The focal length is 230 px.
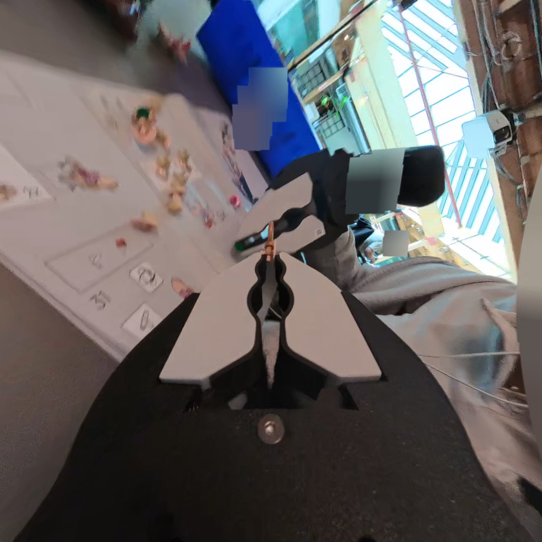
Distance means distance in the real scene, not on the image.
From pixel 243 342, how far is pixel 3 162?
0.122 meters

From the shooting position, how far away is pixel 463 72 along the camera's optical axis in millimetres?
3851

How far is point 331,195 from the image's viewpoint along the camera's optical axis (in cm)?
22.5

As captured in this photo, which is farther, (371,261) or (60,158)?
(371,261)

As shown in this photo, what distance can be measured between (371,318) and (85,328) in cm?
11.5

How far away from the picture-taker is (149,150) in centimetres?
17.4

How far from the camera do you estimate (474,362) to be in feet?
0.778

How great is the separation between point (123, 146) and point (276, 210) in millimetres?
120

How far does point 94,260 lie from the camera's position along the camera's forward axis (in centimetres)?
10.8

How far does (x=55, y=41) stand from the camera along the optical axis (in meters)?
0.139

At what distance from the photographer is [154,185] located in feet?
0.538

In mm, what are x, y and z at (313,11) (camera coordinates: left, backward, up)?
(-901, -4855, 5542)

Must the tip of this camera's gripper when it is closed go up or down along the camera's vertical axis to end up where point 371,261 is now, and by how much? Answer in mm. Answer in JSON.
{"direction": "up", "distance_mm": 139}

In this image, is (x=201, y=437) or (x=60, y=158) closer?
(x=201, y=437)

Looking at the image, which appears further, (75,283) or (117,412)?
(75,283)

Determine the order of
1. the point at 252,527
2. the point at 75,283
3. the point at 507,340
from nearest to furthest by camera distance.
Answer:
1. the point at 252,527
2. the point at 75,283
3. the point at 507,340

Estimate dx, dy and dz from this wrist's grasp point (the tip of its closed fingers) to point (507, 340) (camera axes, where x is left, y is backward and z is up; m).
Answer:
(-0.243, -0.090, -0.080)

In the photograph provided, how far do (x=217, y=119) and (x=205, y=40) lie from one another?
15.3 centimetres

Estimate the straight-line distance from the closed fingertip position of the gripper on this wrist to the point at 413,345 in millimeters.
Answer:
226

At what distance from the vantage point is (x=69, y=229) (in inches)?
4.10

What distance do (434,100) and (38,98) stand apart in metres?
6.444

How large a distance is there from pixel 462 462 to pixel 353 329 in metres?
0.038

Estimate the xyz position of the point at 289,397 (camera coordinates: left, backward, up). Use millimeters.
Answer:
(-14, -169, -94)

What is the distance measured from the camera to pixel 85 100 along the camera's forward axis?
0.141 m

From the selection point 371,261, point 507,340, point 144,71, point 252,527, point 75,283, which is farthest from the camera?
point 371,261

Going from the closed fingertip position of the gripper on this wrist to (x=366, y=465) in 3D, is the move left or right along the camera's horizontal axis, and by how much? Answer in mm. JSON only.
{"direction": "right", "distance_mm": 18}

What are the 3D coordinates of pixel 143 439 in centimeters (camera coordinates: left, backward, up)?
(2.7, -4.8, -3.6)
